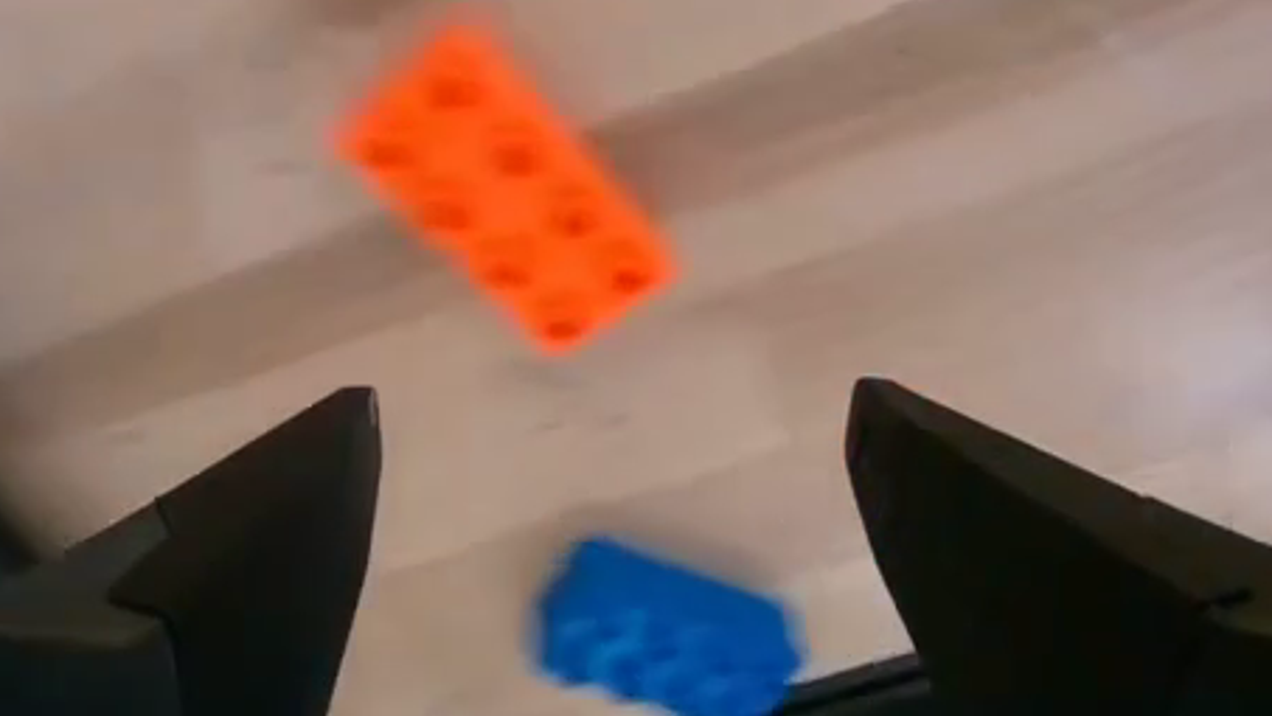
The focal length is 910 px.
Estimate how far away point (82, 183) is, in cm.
19.0
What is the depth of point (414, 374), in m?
0.22
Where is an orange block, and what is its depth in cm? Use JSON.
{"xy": [506, 186], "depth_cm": 17.3}
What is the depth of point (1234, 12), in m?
0.18
